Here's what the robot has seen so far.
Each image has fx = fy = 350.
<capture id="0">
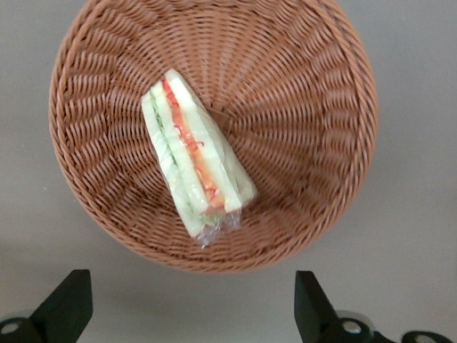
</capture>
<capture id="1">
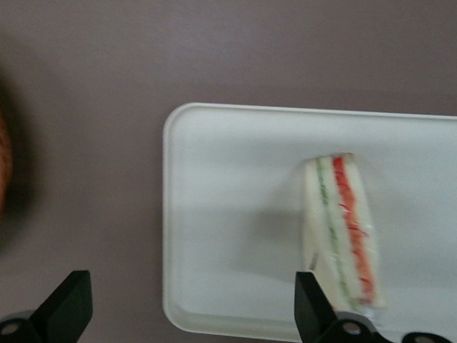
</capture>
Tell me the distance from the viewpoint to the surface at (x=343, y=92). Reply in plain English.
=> Looking through the camera, the surface at (x=343, y=92) is about 33.8 cm away.
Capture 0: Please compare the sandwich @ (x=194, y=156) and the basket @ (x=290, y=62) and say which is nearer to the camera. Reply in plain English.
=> The nearer to the camera, of the sandwich @ (x=194, y=156) and the basket @ (x=290, y=62), is the sandwich.
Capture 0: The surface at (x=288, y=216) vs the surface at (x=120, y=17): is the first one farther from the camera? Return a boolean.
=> true
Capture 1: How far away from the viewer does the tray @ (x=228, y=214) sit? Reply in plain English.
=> Seen from the camera, the tray @ (x=228, y=214) lies at a depth of 37.7 cm.
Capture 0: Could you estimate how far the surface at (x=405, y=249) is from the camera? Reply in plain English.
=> In camera coordinates, the surface at (x=405, y=249) has a depth of 40.0 cm.
